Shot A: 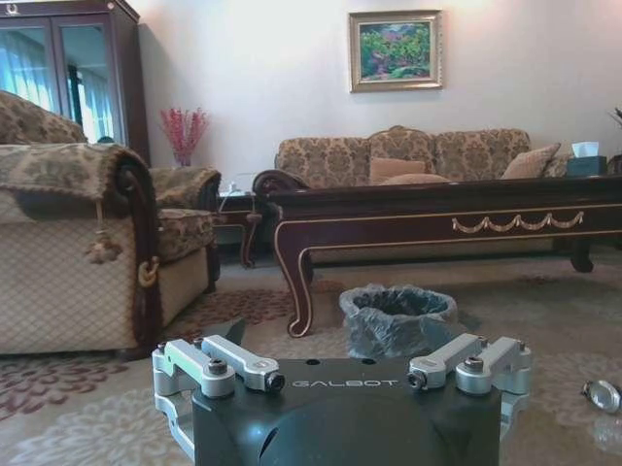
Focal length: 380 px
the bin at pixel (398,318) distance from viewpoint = 0.70 m.
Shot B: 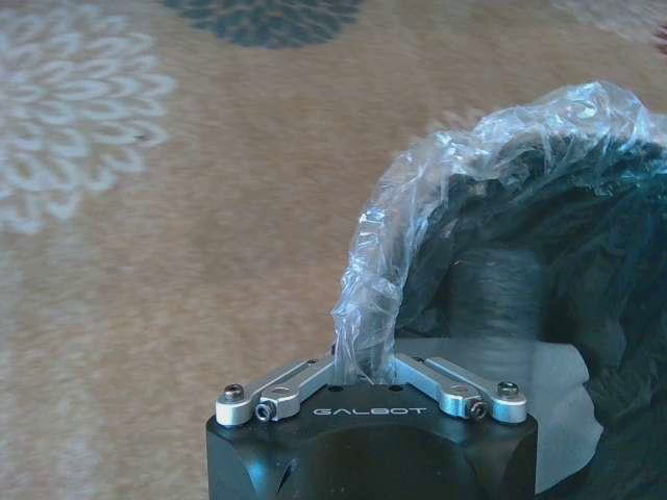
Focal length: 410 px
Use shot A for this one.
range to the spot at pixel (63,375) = 1.13 m.
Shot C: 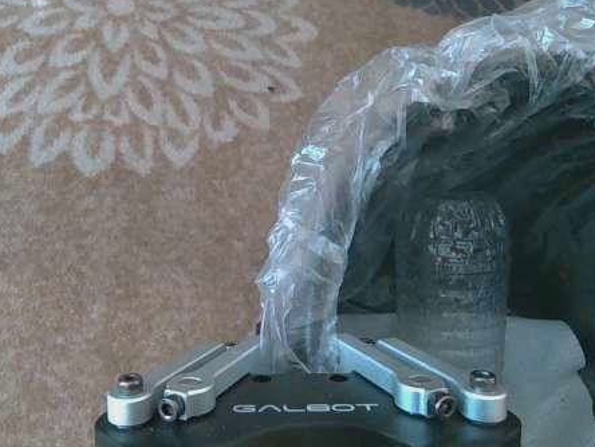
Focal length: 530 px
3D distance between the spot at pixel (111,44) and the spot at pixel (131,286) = 0.28 m.
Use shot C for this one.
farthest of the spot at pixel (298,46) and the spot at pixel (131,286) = The spot at pixel (298,46).
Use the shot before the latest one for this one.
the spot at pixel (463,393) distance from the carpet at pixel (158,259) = 0.43 m.
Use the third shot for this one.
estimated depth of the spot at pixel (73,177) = 0.49 m.
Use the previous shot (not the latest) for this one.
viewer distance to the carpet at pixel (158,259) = 0.48 m.
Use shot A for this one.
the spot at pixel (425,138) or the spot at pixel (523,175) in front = The spot at pixel (523,175).
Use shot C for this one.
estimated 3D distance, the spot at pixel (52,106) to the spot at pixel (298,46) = 0.29 m.
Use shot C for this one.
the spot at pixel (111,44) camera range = 0.56 m.
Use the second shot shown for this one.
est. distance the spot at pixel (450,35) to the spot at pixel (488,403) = 0.81 m.
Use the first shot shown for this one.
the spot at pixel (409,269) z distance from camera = 2.41 m.
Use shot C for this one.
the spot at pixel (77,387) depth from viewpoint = 0.42 m.
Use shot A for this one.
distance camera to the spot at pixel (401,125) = 3.39 m.
